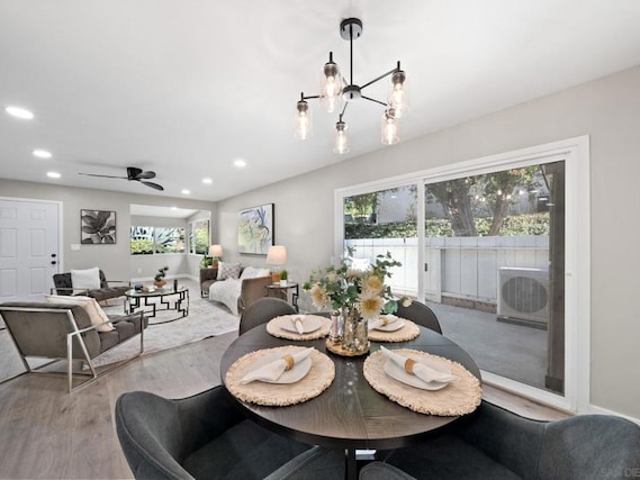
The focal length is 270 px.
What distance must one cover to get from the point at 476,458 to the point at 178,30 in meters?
2.43

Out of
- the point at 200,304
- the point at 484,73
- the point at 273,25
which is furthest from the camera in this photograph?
the point at 200,304

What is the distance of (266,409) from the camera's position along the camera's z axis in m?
0.89

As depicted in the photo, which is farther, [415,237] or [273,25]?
[415,237]

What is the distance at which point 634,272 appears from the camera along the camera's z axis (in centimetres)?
172

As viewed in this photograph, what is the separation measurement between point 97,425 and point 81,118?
8.46 feet

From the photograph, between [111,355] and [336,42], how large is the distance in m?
3.70

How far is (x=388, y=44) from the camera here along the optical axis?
5.02 ft

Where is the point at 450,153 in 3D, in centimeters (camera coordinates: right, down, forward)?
(131, -86, 263)

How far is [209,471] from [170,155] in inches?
144

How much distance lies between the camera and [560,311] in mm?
2074

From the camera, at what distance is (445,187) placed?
8.99ft

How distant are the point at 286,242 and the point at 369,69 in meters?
3.49

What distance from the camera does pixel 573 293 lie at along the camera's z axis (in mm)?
1950

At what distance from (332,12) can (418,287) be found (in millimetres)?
2534

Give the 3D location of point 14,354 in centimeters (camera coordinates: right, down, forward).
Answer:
(-343, 129, 306)

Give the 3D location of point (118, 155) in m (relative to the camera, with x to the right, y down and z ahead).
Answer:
(-2.64, -1.11, 3.55)

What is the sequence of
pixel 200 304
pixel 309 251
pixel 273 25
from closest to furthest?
pixel 273 25 → pixel 309 251 → pixel 200 304

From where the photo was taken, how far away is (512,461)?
3.08ft

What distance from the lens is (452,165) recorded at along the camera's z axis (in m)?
2.59

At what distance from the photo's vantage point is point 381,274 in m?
1.21

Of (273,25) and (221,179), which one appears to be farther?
(221,179)
